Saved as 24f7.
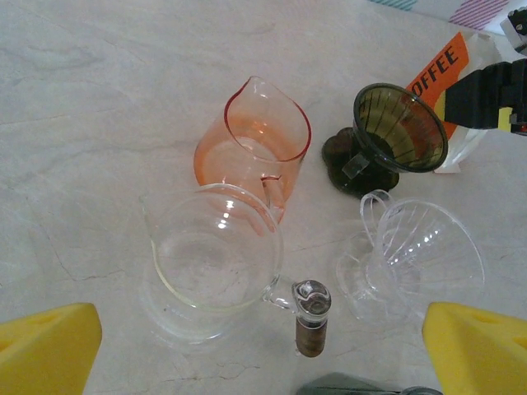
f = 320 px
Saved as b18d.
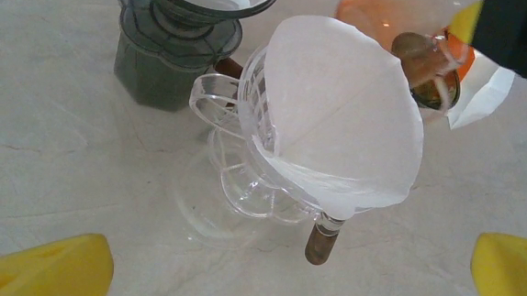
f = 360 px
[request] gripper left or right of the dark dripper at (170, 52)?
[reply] right
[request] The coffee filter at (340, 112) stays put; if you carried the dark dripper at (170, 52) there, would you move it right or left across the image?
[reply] right
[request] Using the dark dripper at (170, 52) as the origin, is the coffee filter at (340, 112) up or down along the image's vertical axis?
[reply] down
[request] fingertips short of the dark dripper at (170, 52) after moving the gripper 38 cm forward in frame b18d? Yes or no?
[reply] No.
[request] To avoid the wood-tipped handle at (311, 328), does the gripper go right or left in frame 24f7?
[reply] left
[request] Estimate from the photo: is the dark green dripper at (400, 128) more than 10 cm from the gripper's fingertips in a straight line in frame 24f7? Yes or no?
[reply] Yes.
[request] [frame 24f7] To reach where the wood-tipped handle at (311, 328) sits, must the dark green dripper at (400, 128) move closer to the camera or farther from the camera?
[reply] closer
